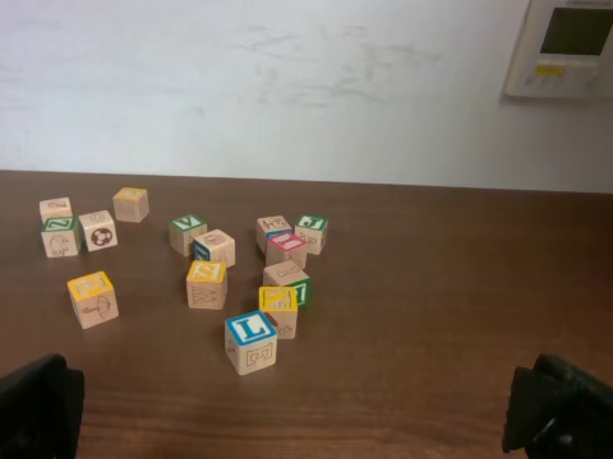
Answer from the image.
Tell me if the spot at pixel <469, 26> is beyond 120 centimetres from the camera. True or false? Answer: False.
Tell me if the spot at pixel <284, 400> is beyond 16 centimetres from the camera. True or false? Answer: True.
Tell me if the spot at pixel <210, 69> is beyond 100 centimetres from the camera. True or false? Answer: False.
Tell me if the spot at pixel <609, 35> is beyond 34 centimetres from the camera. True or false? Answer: True.
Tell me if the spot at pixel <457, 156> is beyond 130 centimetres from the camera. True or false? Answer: False.
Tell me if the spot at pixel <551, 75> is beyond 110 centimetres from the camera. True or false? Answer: False.
